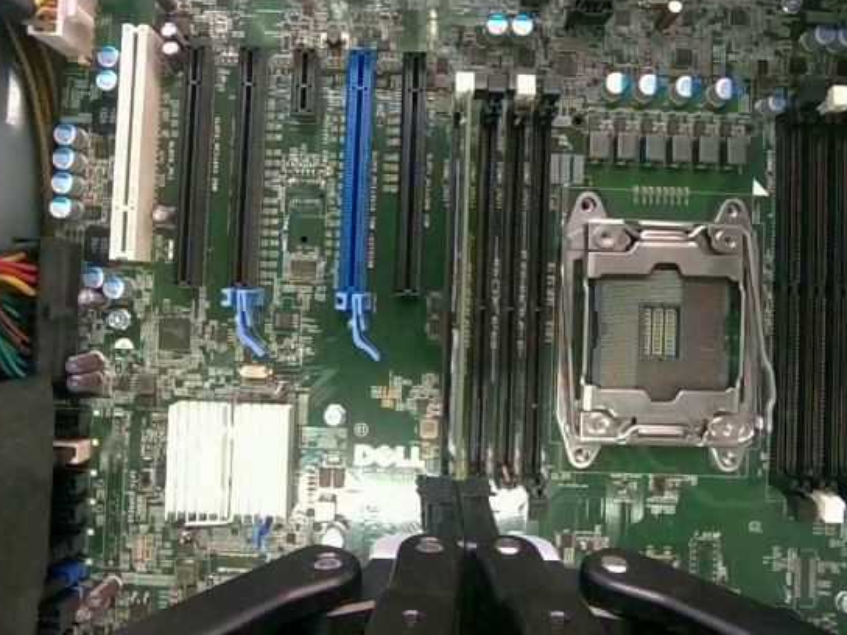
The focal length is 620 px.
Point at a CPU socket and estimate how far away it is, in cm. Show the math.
Pixel: (664, 361)
Edges: (663, 444), (668, 222)
Size in pixels = sqrt((668 - 663)^2 + (444 - 222)^2) = 222 px
Real size ≈ 8.3 cm
Depth = focal length * real size / size in pixels = 620 * 8.3 / 222 = 23.2 cm
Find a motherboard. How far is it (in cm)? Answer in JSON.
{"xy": [514, 210], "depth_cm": 23.3}
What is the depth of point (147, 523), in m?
0.230
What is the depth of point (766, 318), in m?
0.233
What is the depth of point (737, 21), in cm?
23.8
